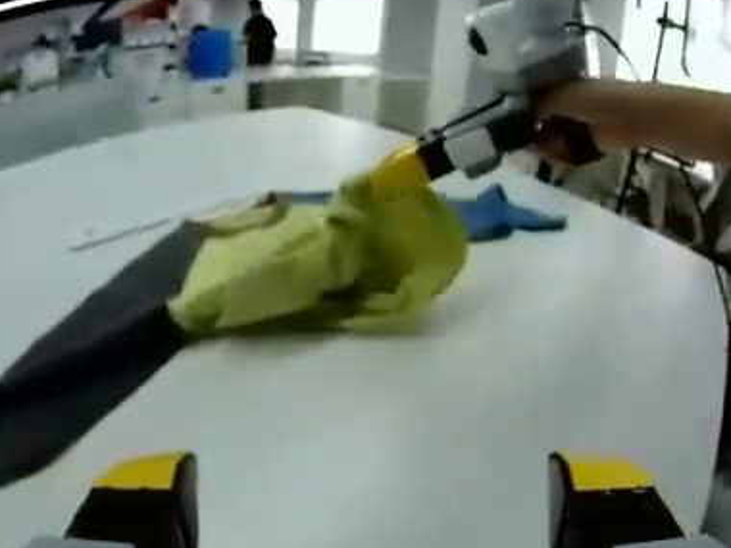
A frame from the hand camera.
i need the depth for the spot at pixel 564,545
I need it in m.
Roughly 0.069 meters.
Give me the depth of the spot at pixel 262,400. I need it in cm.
Approximately 23.6 centimeters.
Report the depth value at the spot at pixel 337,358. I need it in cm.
Close to 27.4 centimeters.
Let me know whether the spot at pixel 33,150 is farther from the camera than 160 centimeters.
no
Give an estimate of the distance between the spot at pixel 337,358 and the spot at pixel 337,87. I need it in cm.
I get 297.4 centimeters.
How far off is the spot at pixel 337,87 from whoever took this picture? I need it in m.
Approximately 2.855 meters.
